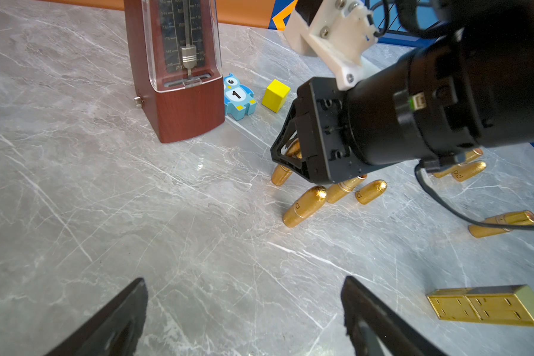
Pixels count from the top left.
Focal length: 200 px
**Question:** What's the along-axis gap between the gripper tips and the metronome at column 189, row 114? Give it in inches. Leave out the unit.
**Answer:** 6.8

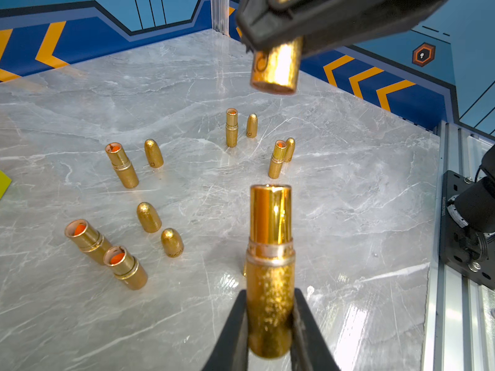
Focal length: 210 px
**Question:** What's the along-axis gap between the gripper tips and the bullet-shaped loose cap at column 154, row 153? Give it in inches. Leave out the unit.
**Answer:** 8.2

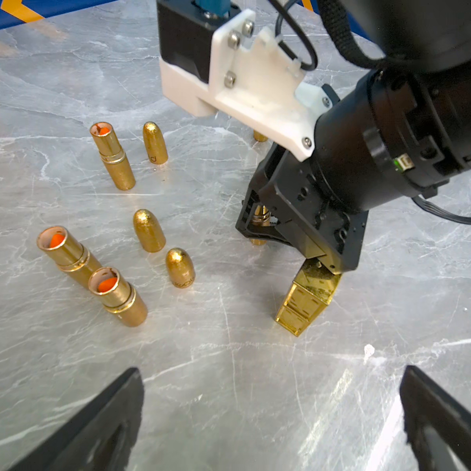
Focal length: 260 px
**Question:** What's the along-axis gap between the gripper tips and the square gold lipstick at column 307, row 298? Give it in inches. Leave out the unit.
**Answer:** 2.3

